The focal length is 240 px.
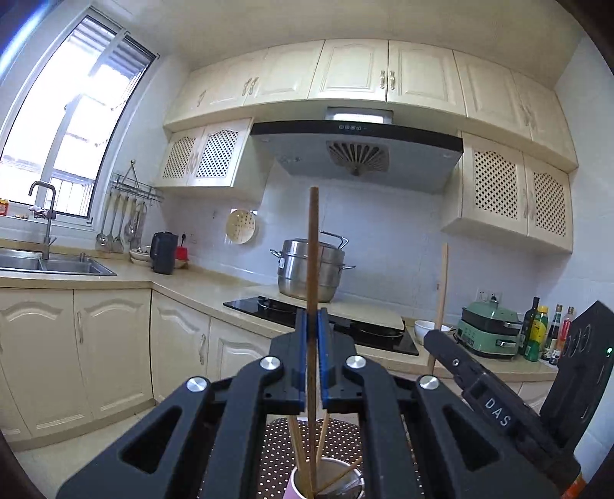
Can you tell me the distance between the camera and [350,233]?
51.14 inches

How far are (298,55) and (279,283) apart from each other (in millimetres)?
1339

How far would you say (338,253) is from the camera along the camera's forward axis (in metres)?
0.999

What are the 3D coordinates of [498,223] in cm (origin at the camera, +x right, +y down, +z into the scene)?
(86.7, -15.5, 81.2)

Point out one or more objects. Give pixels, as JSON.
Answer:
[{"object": "cup", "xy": [297, 486]}]

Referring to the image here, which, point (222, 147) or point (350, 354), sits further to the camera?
point (222, 147)

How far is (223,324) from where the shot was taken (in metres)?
0.849

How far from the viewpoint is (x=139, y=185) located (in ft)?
4.258

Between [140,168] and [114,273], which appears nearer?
[114,273]

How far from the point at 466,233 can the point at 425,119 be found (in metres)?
0.632

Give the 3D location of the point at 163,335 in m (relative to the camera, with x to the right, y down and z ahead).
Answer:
(-0.718, 0.388, 0.964)

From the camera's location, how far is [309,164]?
121.6cm

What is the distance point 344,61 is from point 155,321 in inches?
67.26

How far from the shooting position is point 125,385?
0.819 meters

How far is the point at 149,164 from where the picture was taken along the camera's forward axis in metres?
1.327

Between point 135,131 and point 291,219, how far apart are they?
1.302 meters

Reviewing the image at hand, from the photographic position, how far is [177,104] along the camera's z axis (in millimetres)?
1306

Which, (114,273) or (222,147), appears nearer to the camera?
(114,273)
